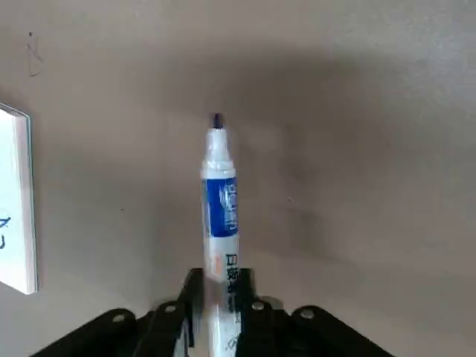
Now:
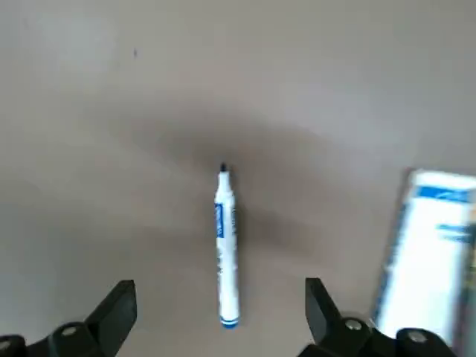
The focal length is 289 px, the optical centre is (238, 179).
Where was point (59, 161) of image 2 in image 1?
[130, 98]
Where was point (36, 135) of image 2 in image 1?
[96, 68]
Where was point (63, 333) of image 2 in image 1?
on the gripper
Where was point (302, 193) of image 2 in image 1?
out of view
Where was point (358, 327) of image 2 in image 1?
on the gripper
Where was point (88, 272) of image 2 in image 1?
[187, 237]
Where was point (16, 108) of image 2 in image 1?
[66, 34]
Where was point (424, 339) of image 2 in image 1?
on the gripper
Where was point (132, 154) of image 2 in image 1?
[225, 68]
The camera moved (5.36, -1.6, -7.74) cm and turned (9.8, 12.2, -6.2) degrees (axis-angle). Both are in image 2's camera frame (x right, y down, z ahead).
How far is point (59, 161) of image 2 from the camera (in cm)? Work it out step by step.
In image 1: (130, 98)
Lens distortion: small
With the camera's turn undone = (130, 98) rotated by (-9.8, -12.2, 6.2) degrees = (66, 128)
Disparity in y = 128 − 161 = -33 px
Pixels from centre = 128 − 179 = -51 px
Depth = (focal length × move down − pixels from centre × move ahead) ÷ disparity = (289 × (-1.6) − (-51) × (-7.74)) ÷ (-33) = (-462.4 − 394.74) ÷ (-33) = -857.14 ÷ (-33) = 26.0 cm
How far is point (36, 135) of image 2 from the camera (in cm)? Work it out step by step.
In image 1: (96, 68)
Lens distortion: small
With the camera's turn undone = (96, 68) rotated by (-9.8, -12.2, 6.2) degrees = (33, 92)
Disparity in y = 92 − 135 = -43 px
Pixels from centre = 92 − 179 = -87 px
Depth = (focal length × move down − pixels from centre × move ahead) ÷ disparity = (289 × (-1.6) − (-87) × (-7.74)) ÷ (-43) = (-462.4 − 673.38) ÷ (-43) = -1135.78 ÷ (-43) = 26.4 cm
